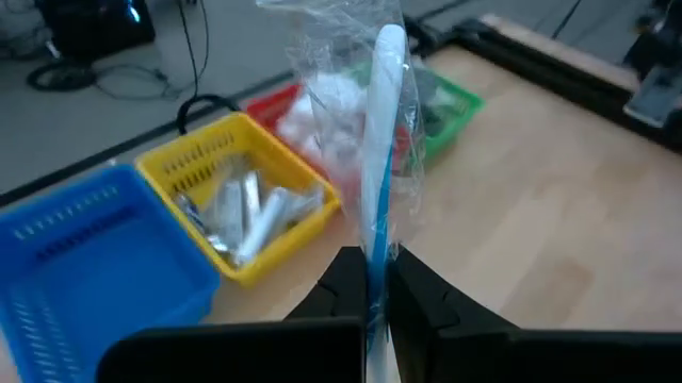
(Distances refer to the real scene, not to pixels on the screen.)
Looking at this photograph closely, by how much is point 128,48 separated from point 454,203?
235.4 cm

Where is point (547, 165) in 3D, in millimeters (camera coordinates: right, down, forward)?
(255, -37, 430)

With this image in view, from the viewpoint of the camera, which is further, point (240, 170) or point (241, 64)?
point (241, 64)

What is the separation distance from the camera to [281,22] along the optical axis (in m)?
2.388

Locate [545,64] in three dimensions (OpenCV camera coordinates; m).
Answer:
(0.331, -0.216, 0.563)

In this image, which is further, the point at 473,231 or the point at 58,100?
the point at 58,100

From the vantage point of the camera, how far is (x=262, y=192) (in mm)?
337

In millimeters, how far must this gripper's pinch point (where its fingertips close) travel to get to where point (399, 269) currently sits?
25

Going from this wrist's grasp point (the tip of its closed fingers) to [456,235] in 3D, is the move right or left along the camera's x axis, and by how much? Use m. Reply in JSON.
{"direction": "right", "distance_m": 0.105}

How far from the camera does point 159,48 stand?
2.067 m

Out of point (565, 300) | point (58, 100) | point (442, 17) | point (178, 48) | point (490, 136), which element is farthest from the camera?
point (442, 17)

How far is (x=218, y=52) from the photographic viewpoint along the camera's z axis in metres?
2.088

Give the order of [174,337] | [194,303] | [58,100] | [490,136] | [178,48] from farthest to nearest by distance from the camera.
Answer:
[178,48], [58,100], [490,136], [194,303], [174,337]

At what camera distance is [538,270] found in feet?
1.094

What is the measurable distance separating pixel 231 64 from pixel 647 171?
204.0 cm

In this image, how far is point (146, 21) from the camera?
79.80 inches

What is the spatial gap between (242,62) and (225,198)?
1949 mm

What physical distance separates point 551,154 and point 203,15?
2593 millimetres

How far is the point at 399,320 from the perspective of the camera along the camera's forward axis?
0.081 metres

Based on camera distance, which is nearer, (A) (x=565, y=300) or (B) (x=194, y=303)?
(B) (x=194, y=303)

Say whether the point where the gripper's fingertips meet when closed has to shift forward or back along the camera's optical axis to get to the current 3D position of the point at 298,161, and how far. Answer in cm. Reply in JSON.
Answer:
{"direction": "forward", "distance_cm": 20.9}

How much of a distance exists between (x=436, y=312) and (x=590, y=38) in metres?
3.315

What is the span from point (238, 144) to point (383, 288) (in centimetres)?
31.1

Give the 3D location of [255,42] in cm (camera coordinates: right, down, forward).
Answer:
(-56.8, -98.3, 220.4)

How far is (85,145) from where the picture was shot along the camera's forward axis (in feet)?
5.021

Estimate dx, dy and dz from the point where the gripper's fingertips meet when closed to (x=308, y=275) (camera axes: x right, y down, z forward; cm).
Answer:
(-4.2, 5.3, 20.3)

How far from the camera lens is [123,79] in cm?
185.1
